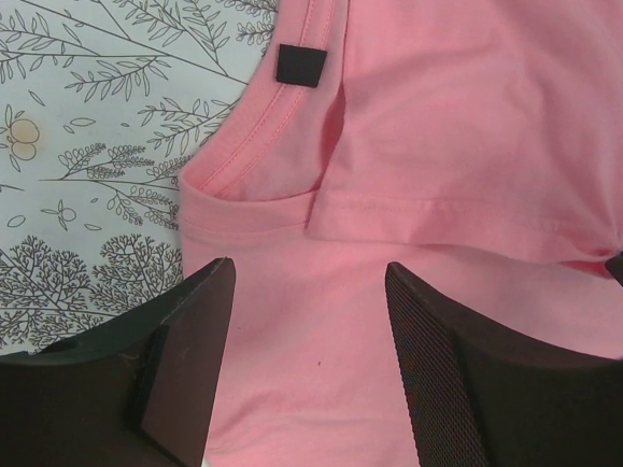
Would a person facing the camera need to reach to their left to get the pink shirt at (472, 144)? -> yes
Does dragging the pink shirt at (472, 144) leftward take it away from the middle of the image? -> no
